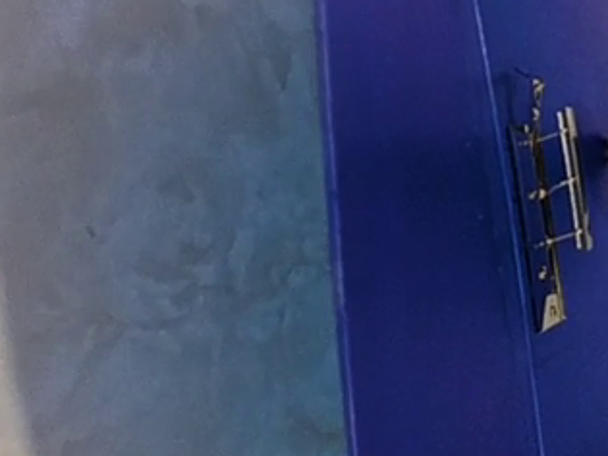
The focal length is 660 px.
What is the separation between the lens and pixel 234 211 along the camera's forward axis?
0.192m

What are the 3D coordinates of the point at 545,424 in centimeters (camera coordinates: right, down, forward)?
(11.6, 9.7, 29.6)

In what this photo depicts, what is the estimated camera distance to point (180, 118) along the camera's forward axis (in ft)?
0.595

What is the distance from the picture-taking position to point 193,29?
18.5 cm

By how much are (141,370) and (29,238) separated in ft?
0.148

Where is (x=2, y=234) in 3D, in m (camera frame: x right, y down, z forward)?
(-0.072, 0.002, 0.146)

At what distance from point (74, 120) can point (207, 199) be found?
45 millimetres

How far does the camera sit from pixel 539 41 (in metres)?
0.321

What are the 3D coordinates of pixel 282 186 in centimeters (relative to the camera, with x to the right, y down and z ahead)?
(-0.7, -1.3, 20.4)

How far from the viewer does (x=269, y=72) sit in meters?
0.203

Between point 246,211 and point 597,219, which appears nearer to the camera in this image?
point 246,211

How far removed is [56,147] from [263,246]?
6.9cm

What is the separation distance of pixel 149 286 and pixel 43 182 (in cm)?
3.9

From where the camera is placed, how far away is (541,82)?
12.46 inches

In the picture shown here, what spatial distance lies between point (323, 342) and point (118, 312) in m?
0.072

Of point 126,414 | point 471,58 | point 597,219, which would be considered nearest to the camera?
point 126,414

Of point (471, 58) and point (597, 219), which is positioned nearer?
point (471, 58)

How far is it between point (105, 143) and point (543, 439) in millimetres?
244

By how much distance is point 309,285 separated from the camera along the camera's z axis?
0.209 meters

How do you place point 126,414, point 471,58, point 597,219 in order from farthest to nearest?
point 597,219 > point 471,58 > point 126,414

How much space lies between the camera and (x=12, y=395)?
0.474 ft

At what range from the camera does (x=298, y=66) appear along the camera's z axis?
21.2 centimetres

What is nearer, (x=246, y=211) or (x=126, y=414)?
(x=126, y=414)
